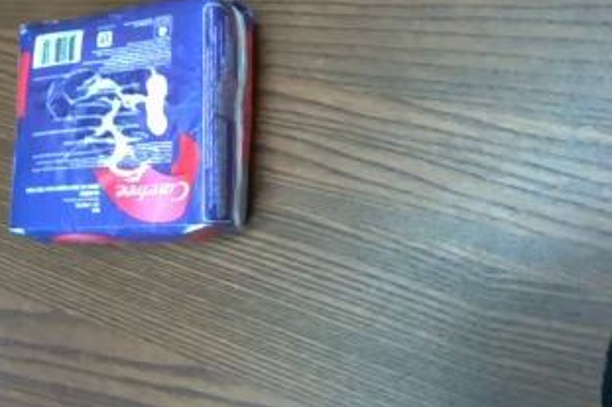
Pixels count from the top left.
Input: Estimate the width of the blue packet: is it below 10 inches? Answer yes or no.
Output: Yes.
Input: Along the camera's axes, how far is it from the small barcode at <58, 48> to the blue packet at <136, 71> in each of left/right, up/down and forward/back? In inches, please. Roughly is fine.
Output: right by 2 / down by 1 / back by 1
